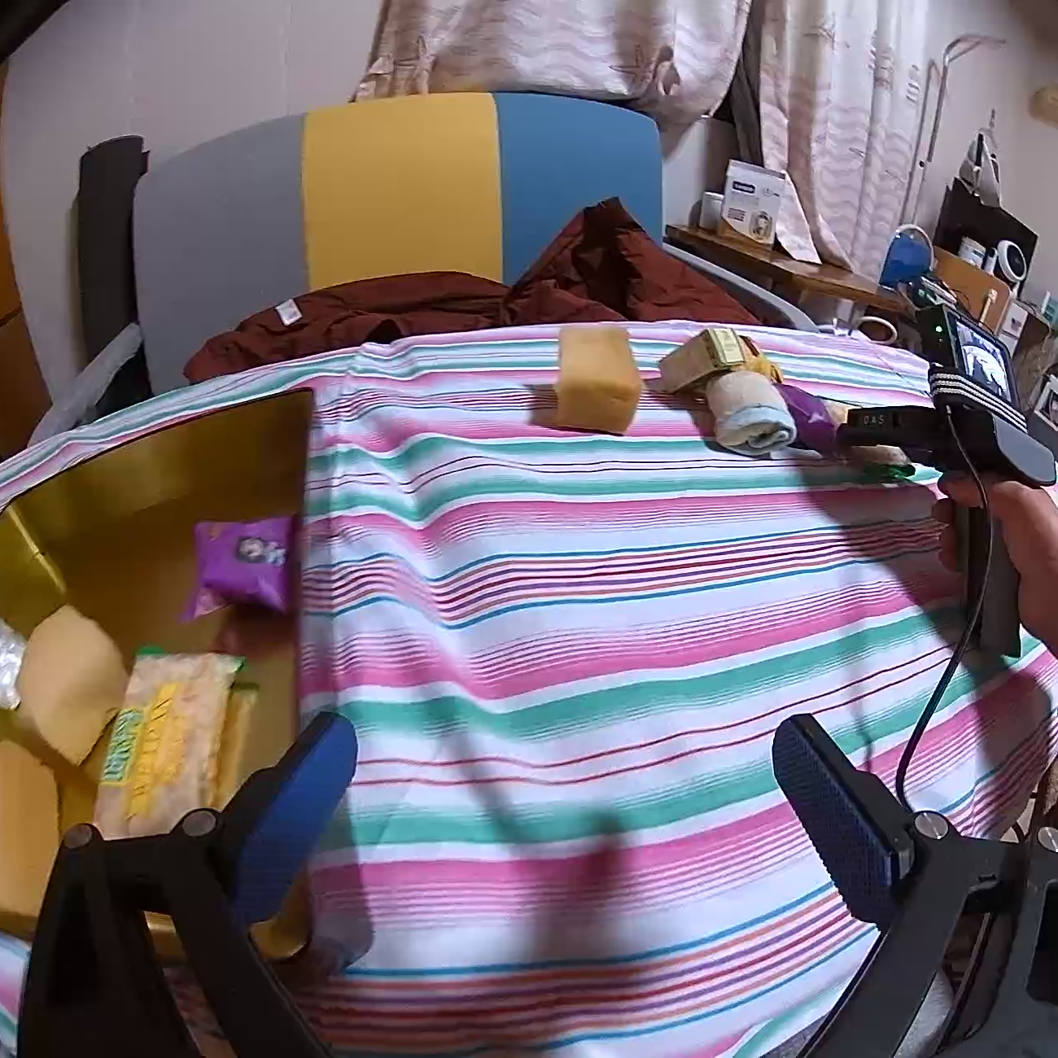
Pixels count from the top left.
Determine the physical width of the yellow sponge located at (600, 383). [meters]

0.053 meters

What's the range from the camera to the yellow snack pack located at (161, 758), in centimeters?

12.1 centimeters

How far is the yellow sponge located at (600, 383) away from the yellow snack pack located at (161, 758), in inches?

11.9 inches

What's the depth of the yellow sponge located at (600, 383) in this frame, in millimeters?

300 millimeters

